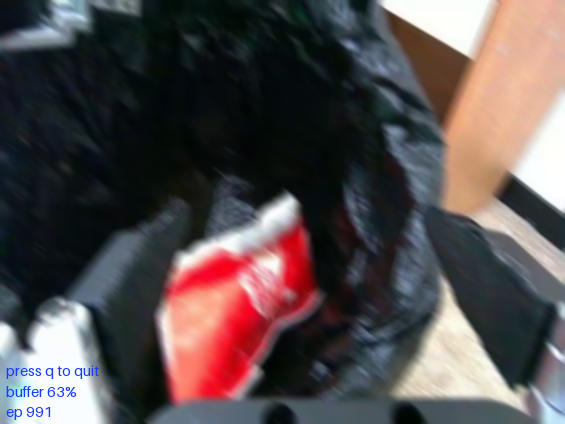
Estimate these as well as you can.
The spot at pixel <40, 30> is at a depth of 6.5 inches.
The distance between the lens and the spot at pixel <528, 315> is 2.9 inches.
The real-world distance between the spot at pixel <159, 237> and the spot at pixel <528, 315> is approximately 4.3 inches.
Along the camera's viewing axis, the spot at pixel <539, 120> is 20.7 inches out.
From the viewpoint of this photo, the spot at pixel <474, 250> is 3.7 inches away.
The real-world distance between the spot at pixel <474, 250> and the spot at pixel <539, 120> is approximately 24.1 inches.
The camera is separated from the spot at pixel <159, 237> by 3.9 inches.
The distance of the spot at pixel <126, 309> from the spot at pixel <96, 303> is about 0.4 inches.
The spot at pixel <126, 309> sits 3.1 inches from the camera.
